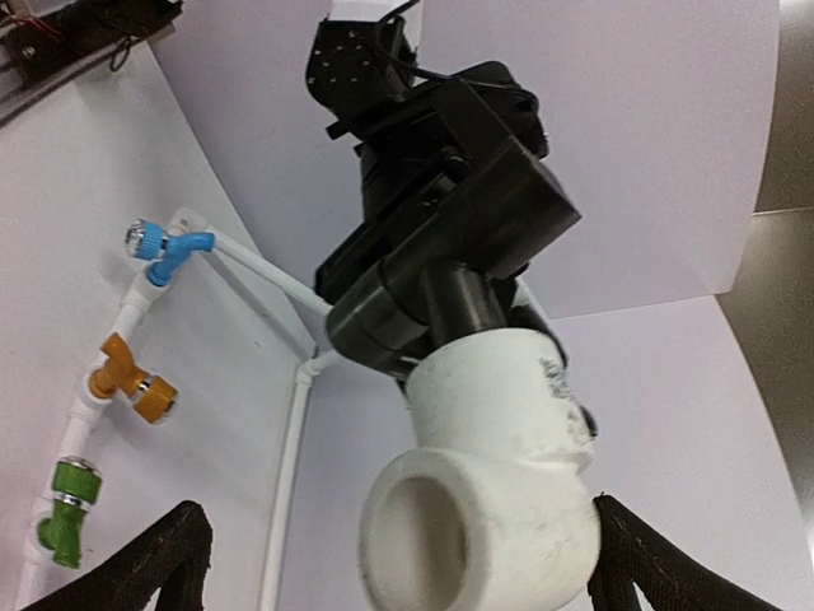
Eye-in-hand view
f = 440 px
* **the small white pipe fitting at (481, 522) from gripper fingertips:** 4.4 centimeters
